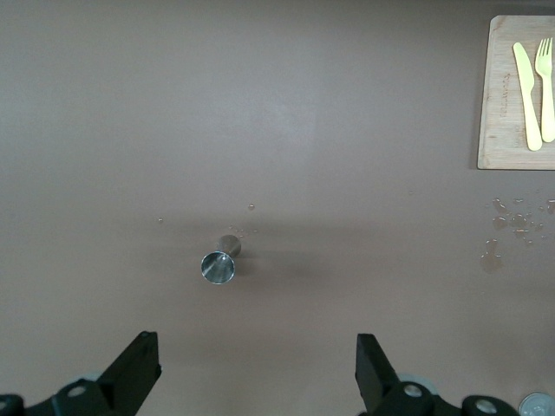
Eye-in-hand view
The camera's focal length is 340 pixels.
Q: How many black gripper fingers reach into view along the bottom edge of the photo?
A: There are two black gripper fingers.
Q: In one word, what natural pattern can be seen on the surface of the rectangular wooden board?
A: Grain
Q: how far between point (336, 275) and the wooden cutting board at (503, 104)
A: roughly 388 millimetres
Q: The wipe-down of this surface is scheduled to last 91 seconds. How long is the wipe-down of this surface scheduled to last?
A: 91 seconds
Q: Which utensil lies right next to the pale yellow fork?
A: A pale yellow knife lies next to the fork.
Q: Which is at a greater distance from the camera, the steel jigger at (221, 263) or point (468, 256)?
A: point (468, 256)
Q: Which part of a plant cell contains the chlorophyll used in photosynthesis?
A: The chloroplast
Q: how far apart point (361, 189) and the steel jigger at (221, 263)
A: roughly 263 millimetres
